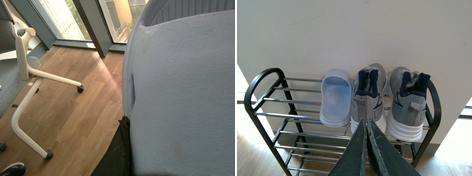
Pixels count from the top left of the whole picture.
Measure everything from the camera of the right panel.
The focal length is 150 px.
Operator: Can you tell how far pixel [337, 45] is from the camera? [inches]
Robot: Around 17.6 in.
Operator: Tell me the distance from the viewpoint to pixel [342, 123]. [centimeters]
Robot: 35.7 cm, roughly.
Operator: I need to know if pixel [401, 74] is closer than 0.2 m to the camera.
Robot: No.
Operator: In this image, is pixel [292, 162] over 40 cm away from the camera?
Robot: Yes.
